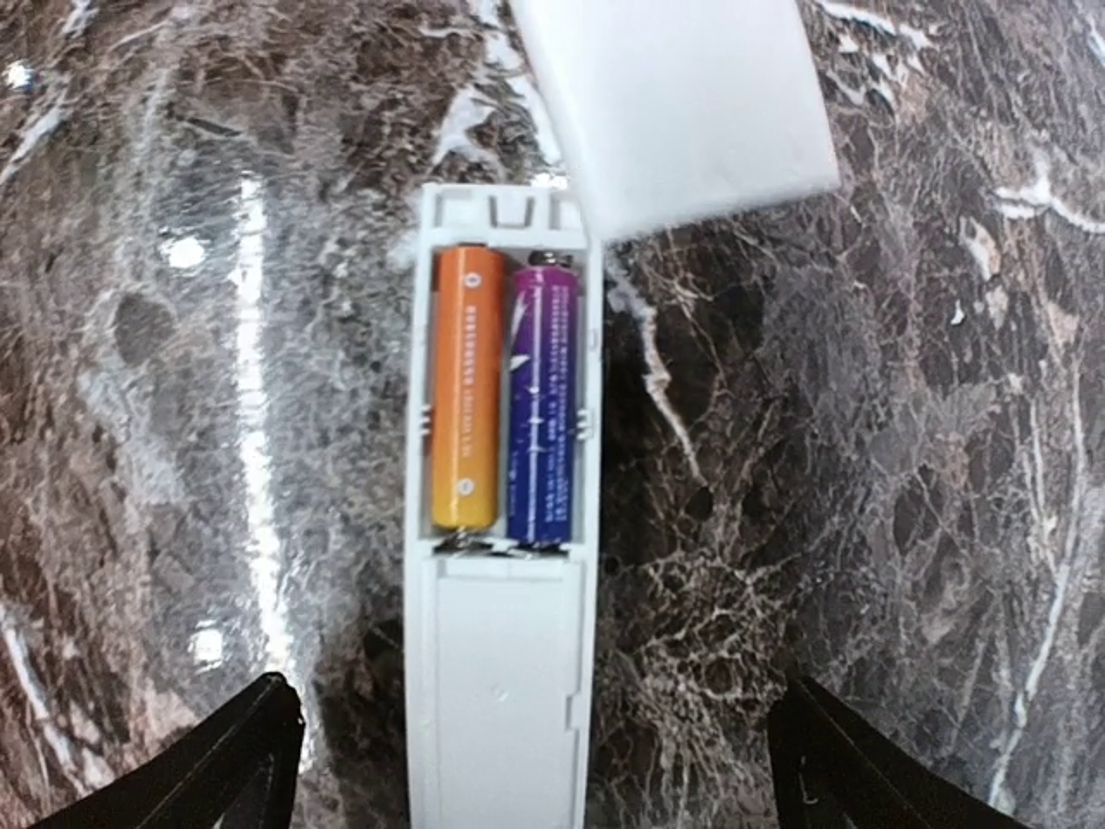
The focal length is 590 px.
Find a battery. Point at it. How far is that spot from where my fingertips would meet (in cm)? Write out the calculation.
Where the fingertips would meet: pixel (538, 716), depth ≈ 9.4 cm
Battery: pixel (470, 272), depth ≈ 8.6 cm
Ahead = object depth - fingertip depth = 8.6 - 9.4 = -0.8 cm
Right of the fingertips ≈ -1.0 cm
Down from the fingertips ≈ -7.3 cm
Distance = √(ahead² + right² + down²) = √((-0.8)² + (-1.0)² + (-7.3)²) = 7.4 cm
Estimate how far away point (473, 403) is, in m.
0.09
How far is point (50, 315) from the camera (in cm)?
10.7
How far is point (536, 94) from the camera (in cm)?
11.5
